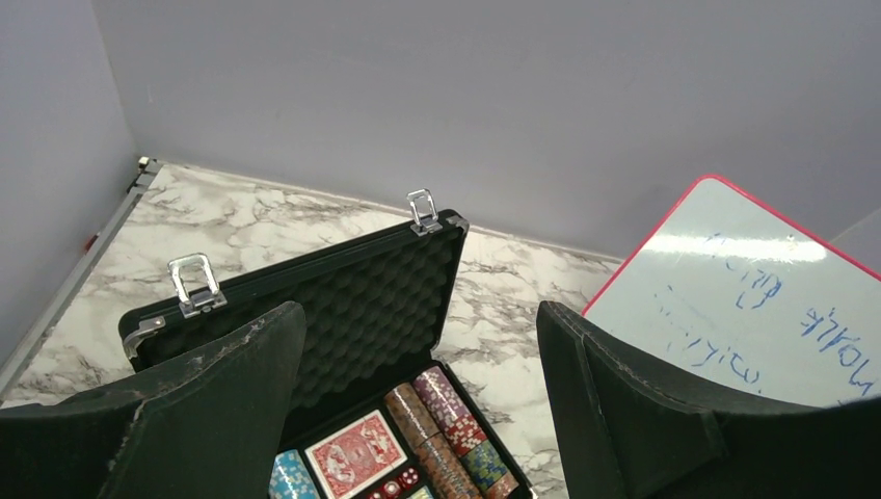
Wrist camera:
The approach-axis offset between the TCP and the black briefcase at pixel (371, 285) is 17.3 cm.
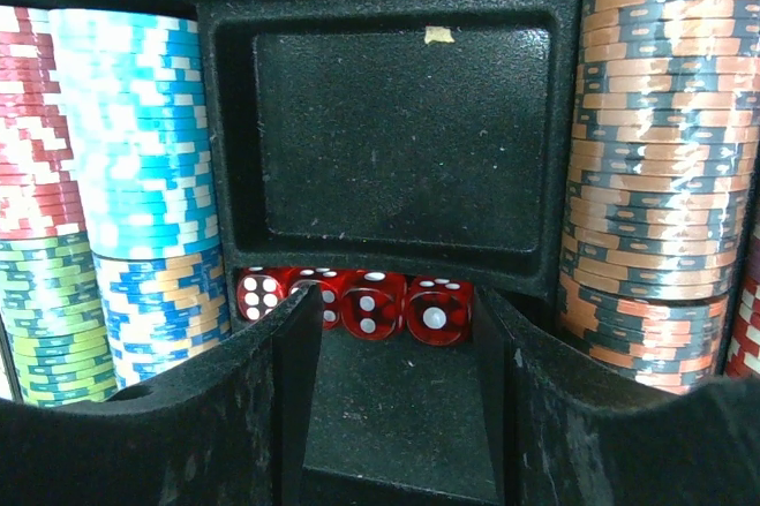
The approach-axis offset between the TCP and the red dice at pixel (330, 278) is 0.7 cm.
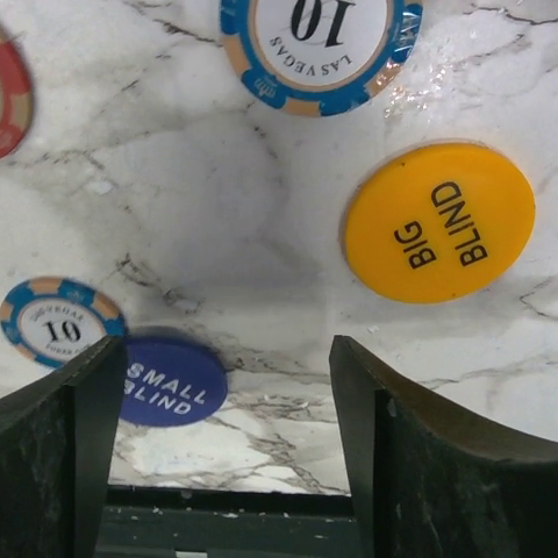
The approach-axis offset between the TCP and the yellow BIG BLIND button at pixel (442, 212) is 1.5 cm.
